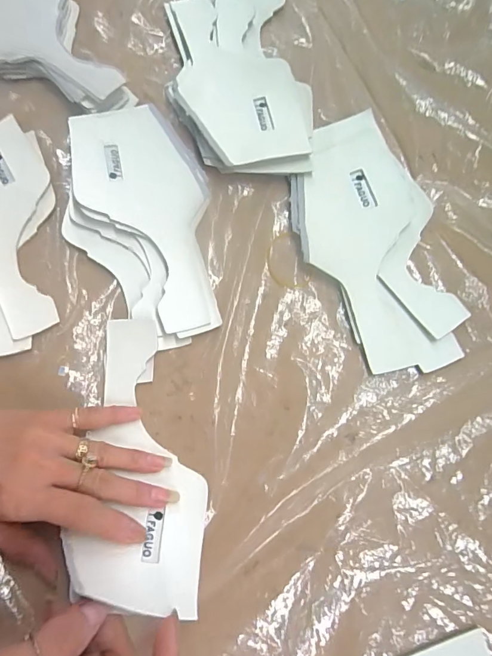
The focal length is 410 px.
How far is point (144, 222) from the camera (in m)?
0.32
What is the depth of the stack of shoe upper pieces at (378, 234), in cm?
32.2
